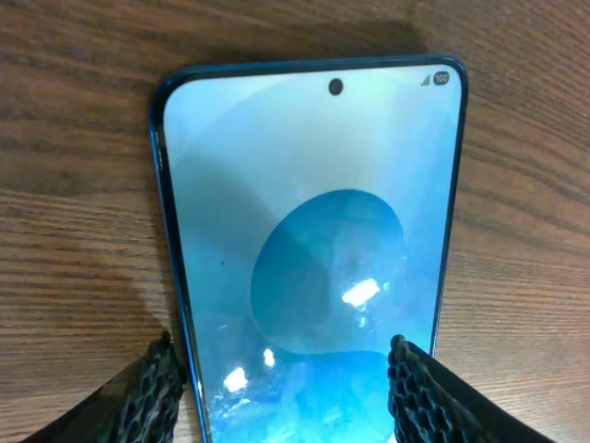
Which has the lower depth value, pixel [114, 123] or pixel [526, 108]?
pixel [114, 123]
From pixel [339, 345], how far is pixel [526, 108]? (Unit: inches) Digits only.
3.7
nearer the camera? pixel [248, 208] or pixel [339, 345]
pixel [248, 208]
